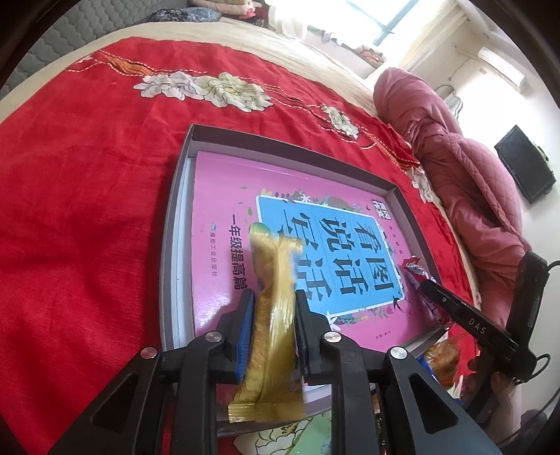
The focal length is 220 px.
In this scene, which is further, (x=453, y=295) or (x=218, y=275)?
(x=453, y=295)

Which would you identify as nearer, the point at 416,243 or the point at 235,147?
the point at 235,147

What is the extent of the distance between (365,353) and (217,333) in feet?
0.188

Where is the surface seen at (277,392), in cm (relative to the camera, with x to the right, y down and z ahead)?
(0.1, 6.6, 7.7)

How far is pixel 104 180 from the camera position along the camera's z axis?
0.403ft

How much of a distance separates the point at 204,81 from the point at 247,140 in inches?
7.05

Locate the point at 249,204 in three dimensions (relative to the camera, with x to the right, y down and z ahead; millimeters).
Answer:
(-23, -30, 183)

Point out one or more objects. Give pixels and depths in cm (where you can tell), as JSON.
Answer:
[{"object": "shallow grey box", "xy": [174, 224]}, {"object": "gold snack packet", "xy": [271, 314], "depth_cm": 9.3}]

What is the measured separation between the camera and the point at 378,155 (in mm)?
377

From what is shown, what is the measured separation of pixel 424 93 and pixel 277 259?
796 millimetres

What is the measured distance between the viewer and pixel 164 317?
0.087 meters

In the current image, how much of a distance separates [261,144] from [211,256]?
126mm

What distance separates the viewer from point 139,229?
12.6cm

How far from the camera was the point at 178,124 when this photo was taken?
0.631ft

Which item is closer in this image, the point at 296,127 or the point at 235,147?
the point at 235,147

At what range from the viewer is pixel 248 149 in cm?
20.2

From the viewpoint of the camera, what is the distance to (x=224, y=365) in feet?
0.213

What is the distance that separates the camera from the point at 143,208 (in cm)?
13.3
